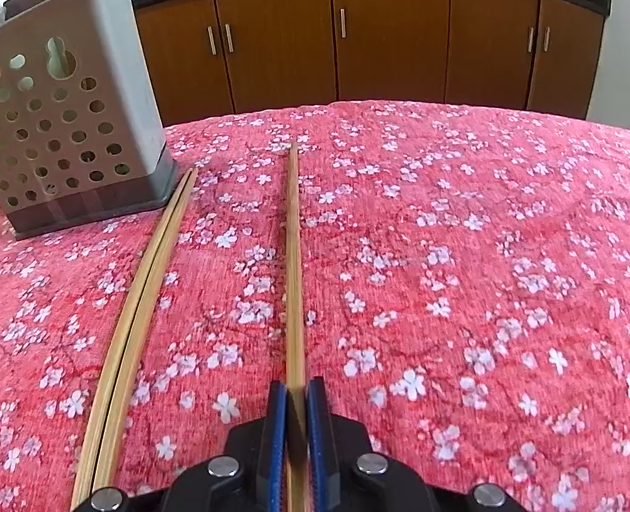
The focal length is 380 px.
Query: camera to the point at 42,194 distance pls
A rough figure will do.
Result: 20 centimetres.
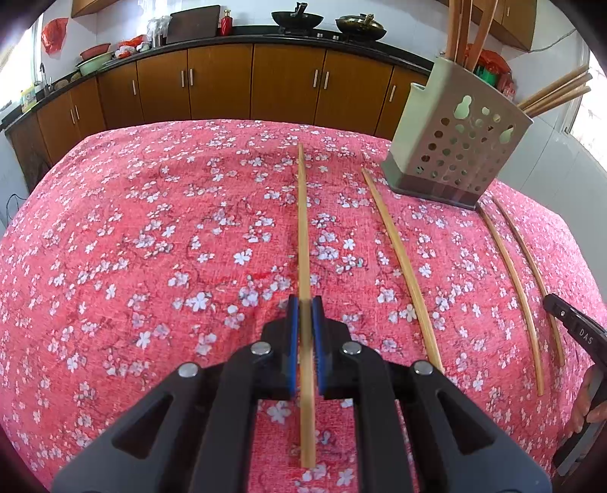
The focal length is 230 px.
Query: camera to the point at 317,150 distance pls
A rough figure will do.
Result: 24 centimetres.
